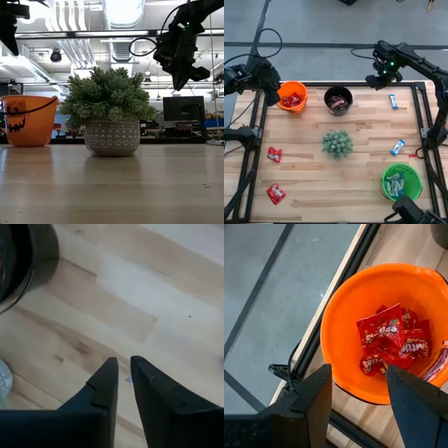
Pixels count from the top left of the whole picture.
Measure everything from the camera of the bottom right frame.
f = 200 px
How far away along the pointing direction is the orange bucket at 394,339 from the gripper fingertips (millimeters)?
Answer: 159 mm
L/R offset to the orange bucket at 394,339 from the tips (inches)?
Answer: 2.3 in to the right
